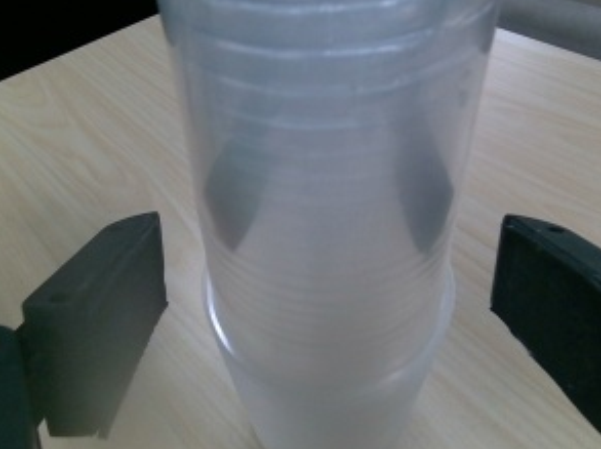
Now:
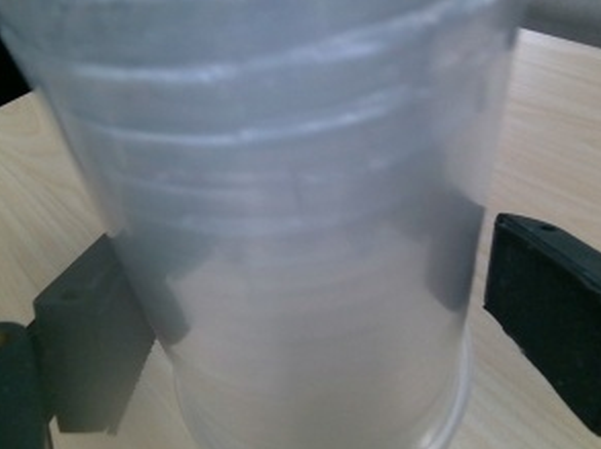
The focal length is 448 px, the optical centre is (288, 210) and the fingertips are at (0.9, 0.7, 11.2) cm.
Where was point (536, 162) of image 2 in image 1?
[515, 153]
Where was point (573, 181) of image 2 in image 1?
[547, 171]
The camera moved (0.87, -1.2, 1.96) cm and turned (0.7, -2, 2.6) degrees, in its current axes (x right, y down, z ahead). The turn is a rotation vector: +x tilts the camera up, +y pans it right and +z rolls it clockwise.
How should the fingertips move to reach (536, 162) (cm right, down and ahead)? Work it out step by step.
Same point in image 1: (515, 153)
Lens distortion: small, but there's too little parallax to triangulate reliably
Estimated depth ≈ 26.9 cm
Right of the camera = (x − centre x) × depth / focal length = (536 − 288) × 26.9 / 448 = 14.9 cm
Down from the camera = (y − centre y) × depth / focal length = (162 − 210) × 26.9 / 448 = -2.9 cm
Offset = (right, down, depth) − fingertips = (14.9, -2.9, 26.9) − (0.9, 0.7, 11.2) = (14.0, -3.6, 15.7) cm
Between the fingers? no
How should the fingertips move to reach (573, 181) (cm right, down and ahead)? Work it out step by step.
Same point in image 1: (547, 171)
Lens distortion: small
Corrected for the turn = (547, 171) rotated by (-0.7, 2, -2.6) degrees = (566, 163)
Disparity in y = 163 − 181 = -18 px
Pixels from centre = 163 − 210 = -47 px
Depth = (focal length × move down − pixels from centre × move ahead) / disparity = (448 × (-1.2) − (-47) × 1.96) / (-18) = (-537.6 − (-92.12)) / (-18) = -445.48 / (-18) = 24.7 cm
Right of the camera = (x − centre x) × depth / focal length = (573 − 288) × 24.7 / 448 = 15.7 cm
Down from the camera = (y − centre y) × depth / focal length = (181 − 210) × 24.7 / 448 = -1.6 cm
Offset = (right, down, depth) − fingertips = (15.7, -1.6, 24.7) − (0.9, 0.7, 11.2) = (14.8, -2.3, 13.5) cm
Between the fingers? no
